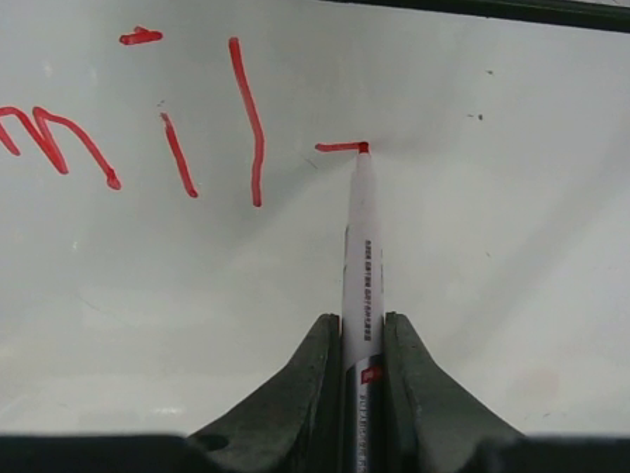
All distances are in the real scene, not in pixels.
How much distance lies between the point at (x=145, y=186) and the point at (x=33, y=72), point to point?
Answer: 4.6 centimeters.
How far away from the viewer does the point at (x=384, y=338) sit?
Answer: 12.3 centimeters.
how far the point at (x=585, y=373) from the point at (x=83, y=217)
Answer: 23.8 centimeters.
which is deeper the point at (x=33, y=72) or the point at (x=161, y=297)
Answer: The point at (x=161, y=297).
Please tell me the depth of the point at (x=585, y=373) as seen from the camera.
Answer: 29.0 centimeters.
